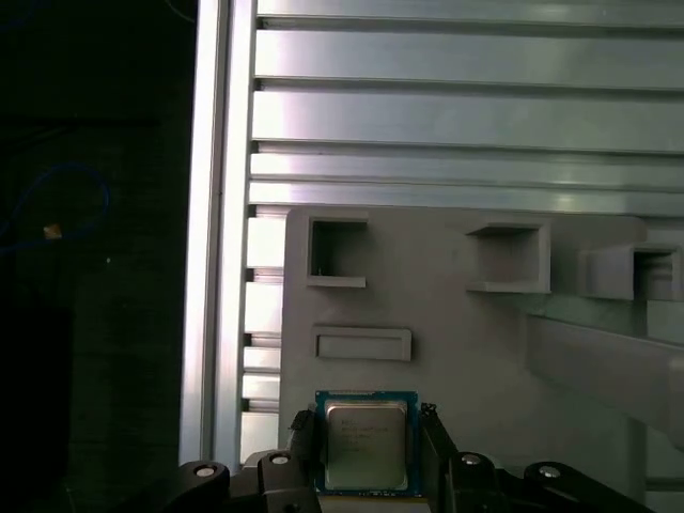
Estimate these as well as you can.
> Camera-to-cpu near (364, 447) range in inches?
5.9
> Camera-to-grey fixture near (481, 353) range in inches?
9.9
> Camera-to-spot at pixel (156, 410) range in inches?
43.0
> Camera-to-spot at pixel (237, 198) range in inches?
10.3
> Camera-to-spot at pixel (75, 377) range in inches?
43.1
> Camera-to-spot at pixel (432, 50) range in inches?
10.4
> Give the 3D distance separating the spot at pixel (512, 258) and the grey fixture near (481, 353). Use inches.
2.3
